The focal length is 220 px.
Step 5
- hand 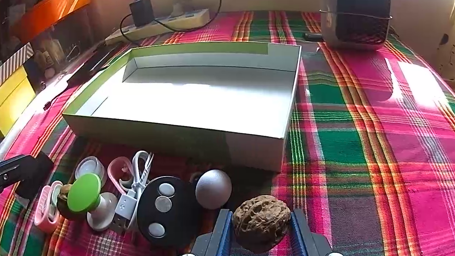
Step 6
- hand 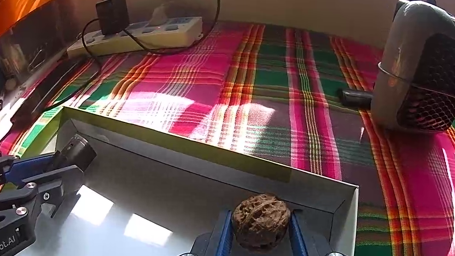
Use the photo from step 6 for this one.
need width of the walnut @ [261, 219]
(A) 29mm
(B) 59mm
A
